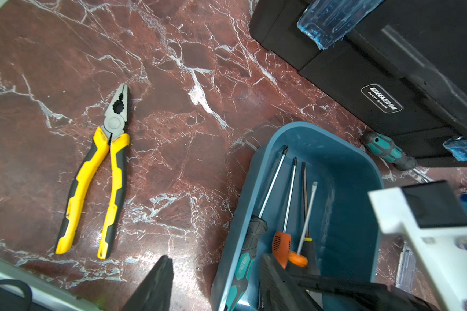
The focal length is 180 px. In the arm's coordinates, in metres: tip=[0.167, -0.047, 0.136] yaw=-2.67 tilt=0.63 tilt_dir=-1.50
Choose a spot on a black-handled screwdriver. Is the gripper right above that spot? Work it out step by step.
Black-handled screwdriver: pixel (257, 228)
Spot straight below the gripper: (186, 215)
Error right in the picture ≈ 0.079 m
Error up in the picture ≈ -0.012 m
Picture right, in the arm's axes = (cos(yaw), sin(yaw)) = (cos(-2.67), sin(-2.67)) = (-0.891, -0.454)
Picture up, in the arm's axes = (-sin(yaw), cos(yaw)) = (0.454, -0.891)
Move = error right · picture right + error up · picture up = 0.079 · (-0.891, -0.454) + (-0.012) · (0.454, -0.891) = (-0.076, -0.025) m
New position = tip + move = (0.167, -0.047) + (-0.076, -0.025) = (0.091, -0.072) m
Distance to move = √((-0.076)² + (-0.025)²) = 0.080 m
Lined up (within 0.02 m)? 0.080 ≥ 0.02, so no
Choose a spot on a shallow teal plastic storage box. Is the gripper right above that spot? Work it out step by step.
Shallow teal plastic storage box: pixel (344, 232)
Spot straight below the gripper: (186, 215)
Error right in the picture ≈ 0.204 m
Error up in the picture ≈ -0.025 m
Picture right, in the arm's axes = (cos(yaw), sin(yaw)) = (cos(-2.67), sin(-2.67)) = (-0.891, -0.454)
Picture up, in the arm's axes = (-sin(yaw), cos(yaw)) = (0.454, -0.891)
Move = error right · picture right + error up · picture up = 0.204 · (-0.891, -0.454) + (-0.025) · (0.454, -0.891) = (-0.193, -0.070) m
New position = tip + move = (0.167, -0.047) + (-0.193, -0.070) = (-0.026, -0.117) m
Distance to move = √((-0.193)² + (-0.070)²) = 0.205 m
Lined up (within 0.02 m)? 0.205 ≥ 0.02, so no
